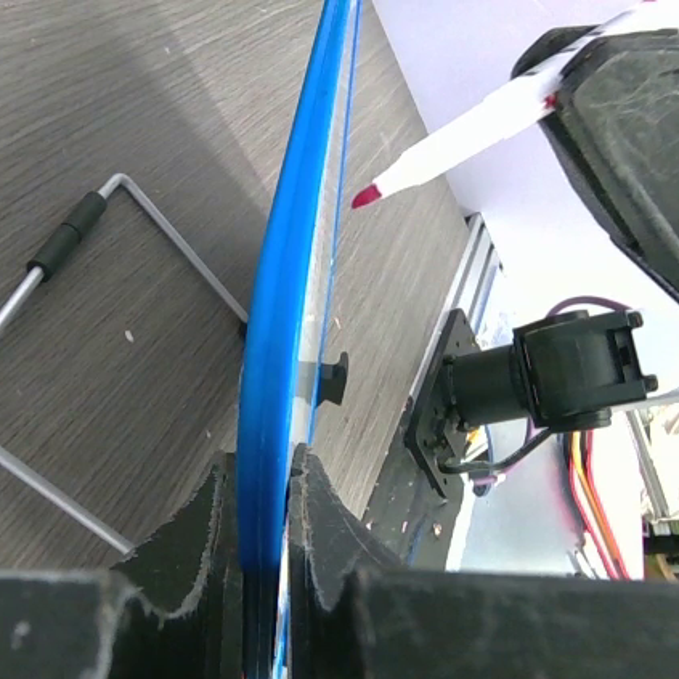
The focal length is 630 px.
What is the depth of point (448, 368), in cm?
53.3
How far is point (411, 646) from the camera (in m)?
0.032
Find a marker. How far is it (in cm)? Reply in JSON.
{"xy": [527, 97], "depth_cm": 13.4}
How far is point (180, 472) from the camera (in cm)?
28.1
